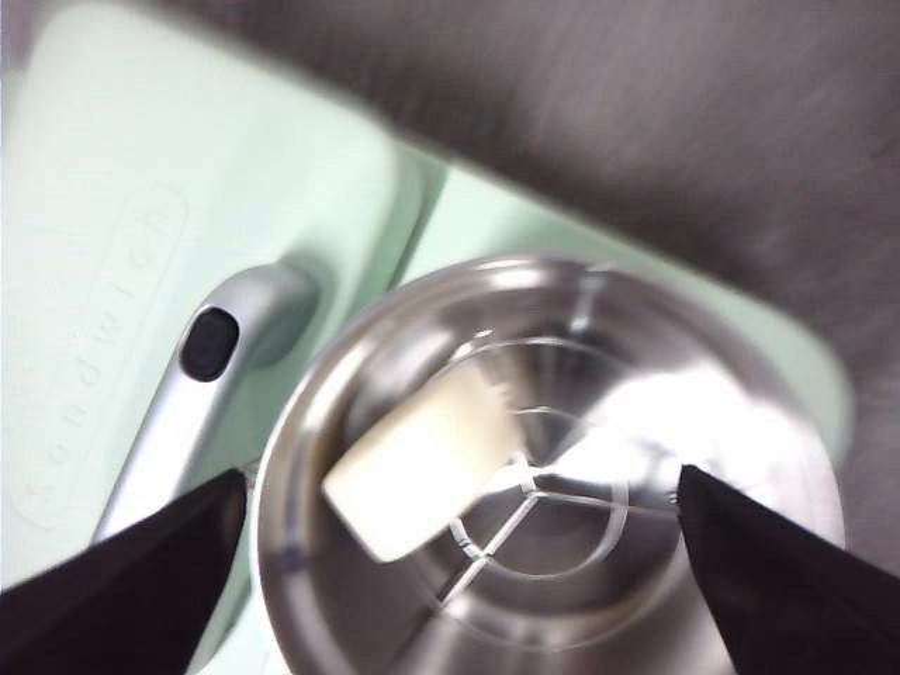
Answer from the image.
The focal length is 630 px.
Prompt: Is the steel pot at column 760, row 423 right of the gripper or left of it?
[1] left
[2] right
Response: [2]

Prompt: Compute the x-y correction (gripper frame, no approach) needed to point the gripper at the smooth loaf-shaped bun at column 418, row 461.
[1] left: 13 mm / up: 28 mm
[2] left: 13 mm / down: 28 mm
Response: [2]

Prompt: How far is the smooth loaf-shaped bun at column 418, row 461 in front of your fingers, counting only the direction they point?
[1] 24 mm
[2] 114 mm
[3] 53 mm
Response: [3]

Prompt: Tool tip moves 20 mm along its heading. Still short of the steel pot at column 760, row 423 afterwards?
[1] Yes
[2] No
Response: [1]

